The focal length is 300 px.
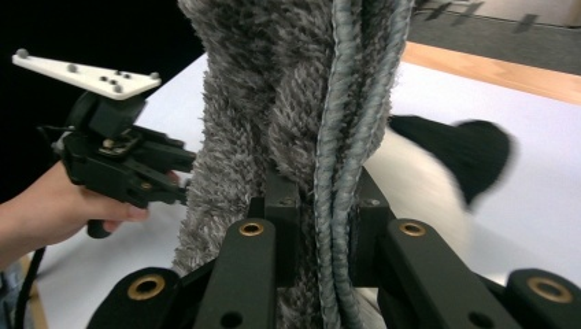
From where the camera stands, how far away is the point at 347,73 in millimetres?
73

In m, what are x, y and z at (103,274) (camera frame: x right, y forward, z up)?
(-0.211, 0.335, -0.125)

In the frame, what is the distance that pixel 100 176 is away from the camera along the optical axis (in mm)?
227

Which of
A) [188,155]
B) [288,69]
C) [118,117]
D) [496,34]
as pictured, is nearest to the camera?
[288,69]

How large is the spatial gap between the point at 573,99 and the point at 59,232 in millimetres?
511

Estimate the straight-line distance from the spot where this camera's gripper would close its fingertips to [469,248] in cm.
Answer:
19.5

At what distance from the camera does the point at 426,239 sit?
67 mm

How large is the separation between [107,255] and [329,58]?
38.0 centimetres

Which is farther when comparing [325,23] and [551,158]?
[551,158]

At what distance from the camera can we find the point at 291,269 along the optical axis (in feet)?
0.251

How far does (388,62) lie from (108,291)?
0.369 metres

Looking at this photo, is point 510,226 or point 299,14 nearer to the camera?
point 299,14

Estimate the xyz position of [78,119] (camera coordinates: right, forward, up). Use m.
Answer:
(-0.163, 0.228, 0.034)

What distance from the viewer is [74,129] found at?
9.18 inches

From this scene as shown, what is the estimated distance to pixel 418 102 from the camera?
0.344 metres

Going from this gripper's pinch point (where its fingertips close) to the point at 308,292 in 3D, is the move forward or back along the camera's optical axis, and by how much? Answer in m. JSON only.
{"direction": "back", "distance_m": 0.025}

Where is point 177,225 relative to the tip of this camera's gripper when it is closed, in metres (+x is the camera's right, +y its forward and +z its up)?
(-0.139, 0.232, -0.065)

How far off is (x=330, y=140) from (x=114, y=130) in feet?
0.713

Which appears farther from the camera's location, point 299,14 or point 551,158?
point 551,158

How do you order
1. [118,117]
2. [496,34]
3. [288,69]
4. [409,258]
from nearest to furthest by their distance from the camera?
[409,258], [288,69], [118,117], [496,34]

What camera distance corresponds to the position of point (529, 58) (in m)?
1.180

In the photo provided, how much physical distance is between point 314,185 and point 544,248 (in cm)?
24.1

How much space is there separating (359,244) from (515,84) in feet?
1.241

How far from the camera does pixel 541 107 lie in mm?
292

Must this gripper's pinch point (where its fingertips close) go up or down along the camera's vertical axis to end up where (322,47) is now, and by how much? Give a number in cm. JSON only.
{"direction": "up", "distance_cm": 3.6}

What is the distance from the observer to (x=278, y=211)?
7.5 cm

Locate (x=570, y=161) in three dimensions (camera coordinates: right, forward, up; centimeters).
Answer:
(24.1, 25.4, 0.3)
